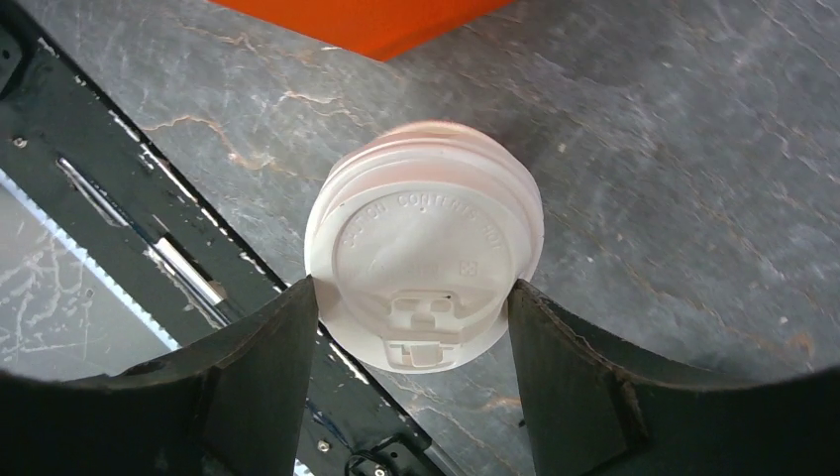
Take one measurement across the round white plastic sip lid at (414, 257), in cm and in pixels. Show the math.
Physical span: about 9.0 cm
Edge pixels: (364, 361), (475, 131)
Span in the image = sqrt((475 - 364)^2 + (361 - 131)^2) = 255 px
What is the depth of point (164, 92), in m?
0.312
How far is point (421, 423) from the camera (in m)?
0.360
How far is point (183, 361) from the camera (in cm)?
7.9
